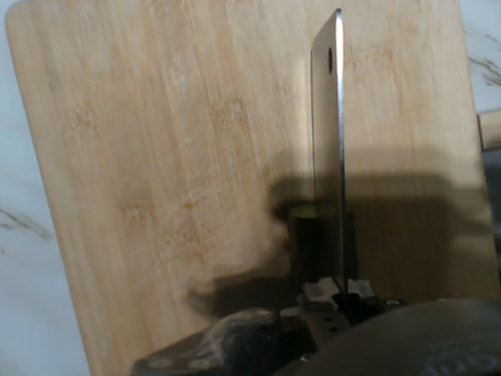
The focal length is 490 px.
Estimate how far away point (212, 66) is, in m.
0.26
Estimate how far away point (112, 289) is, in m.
0.28
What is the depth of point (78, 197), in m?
0.27
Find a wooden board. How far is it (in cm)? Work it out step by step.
Position in the image: (164, 69)
Endpoints: (46, 192), (473, 106)
Size in pixels = √((473 - 46)² + (192 - 106)²) = 436 px
Physical size ≈ 23.3 cm
Distance from the camera = focal length · physical size / size in pixels = 490 · 23.3 / 436 = 26.2 cm
